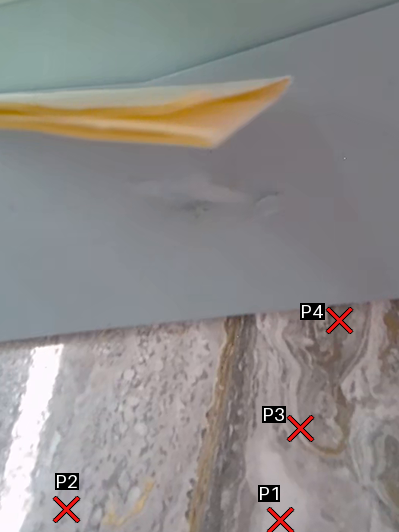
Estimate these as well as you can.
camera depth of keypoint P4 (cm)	17.4
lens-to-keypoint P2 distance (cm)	18.4
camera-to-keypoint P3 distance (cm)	17.0
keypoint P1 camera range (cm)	16.6
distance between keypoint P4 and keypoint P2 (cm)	9.4
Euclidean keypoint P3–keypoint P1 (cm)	2.2
